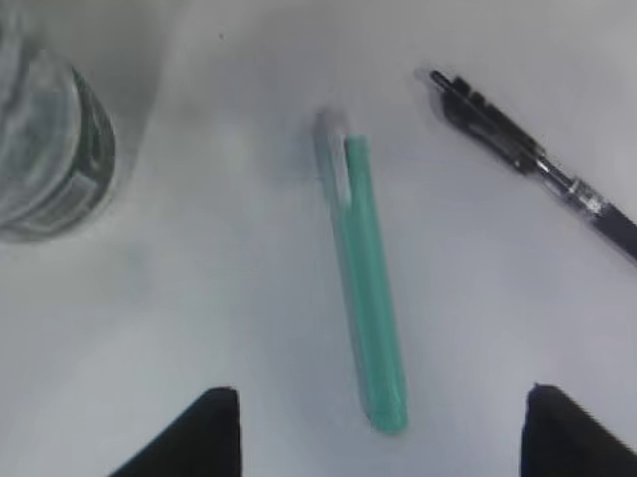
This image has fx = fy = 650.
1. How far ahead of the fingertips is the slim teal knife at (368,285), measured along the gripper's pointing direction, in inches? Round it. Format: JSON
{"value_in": 5}
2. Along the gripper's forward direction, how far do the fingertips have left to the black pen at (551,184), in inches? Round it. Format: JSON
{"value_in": 7}
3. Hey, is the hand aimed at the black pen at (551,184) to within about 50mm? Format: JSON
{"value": false}
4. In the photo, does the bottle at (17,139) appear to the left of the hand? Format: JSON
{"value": true}
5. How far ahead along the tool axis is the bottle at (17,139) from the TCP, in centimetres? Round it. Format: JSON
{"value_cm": 3}
